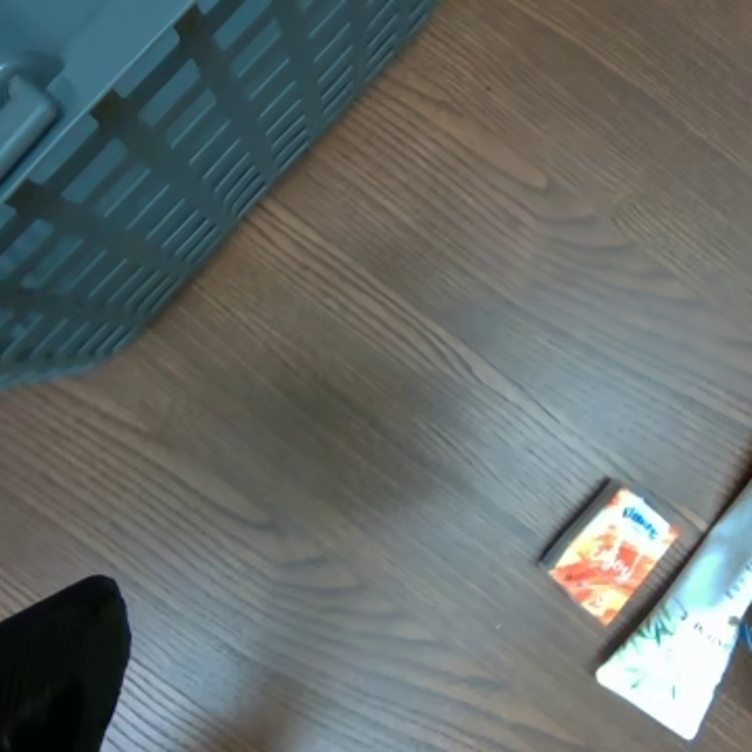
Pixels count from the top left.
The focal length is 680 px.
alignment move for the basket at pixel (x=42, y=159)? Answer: left: 4.8 inches; up: 1.7 inches
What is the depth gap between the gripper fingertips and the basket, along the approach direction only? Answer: about 5.1 inches
